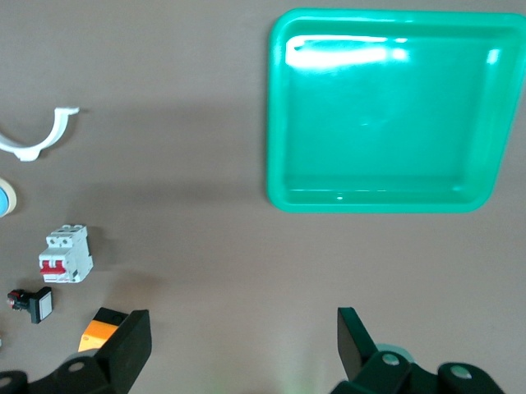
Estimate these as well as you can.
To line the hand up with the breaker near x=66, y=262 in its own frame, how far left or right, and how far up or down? left by 26.4cm; down by 6.2cm
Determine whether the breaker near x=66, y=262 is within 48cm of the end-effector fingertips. yes
